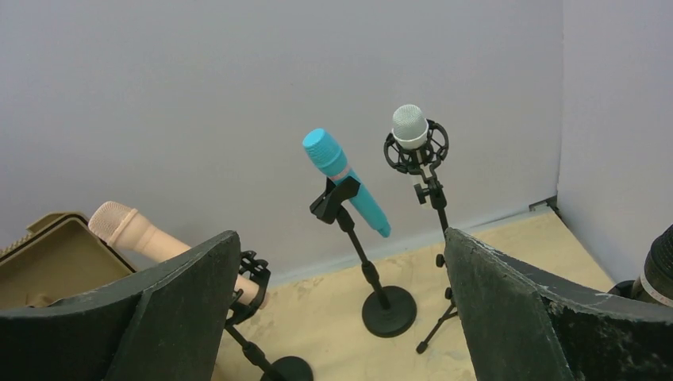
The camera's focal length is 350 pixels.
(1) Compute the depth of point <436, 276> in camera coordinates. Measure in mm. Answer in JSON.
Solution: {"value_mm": 712}
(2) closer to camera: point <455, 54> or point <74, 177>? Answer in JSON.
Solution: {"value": "point <455, 54>"}
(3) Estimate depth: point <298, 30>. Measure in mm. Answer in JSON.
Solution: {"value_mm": 535}
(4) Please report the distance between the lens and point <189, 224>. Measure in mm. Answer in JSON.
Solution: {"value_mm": 770}
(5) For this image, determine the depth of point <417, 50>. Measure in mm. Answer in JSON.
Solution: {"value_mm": 560}
